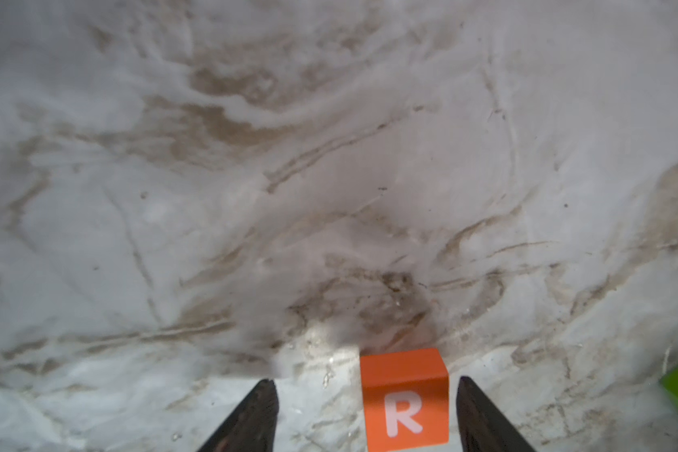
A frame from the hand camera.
Query: How much is the width of the block near (405, 377), in cm?
Result: approx. 2.9 centimetres
Query: Estimate how far from the lens the block near (405, 377) is. Give it in cm.
Result: approx. 9.2 centimetres
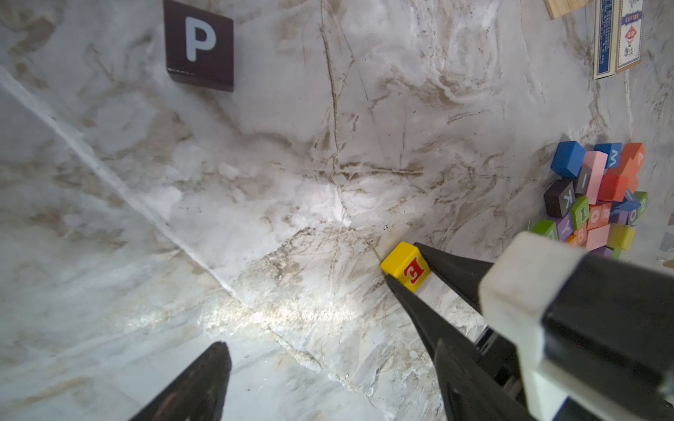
Query: How much is the width of the blue block near (567, 161), in cm?
Result: approx. 3.1 centimetres
Query: Estimate how far from the lens the blue block near (567, 161) is. Give it in cm.
Result: approx. 26.1 centimetres
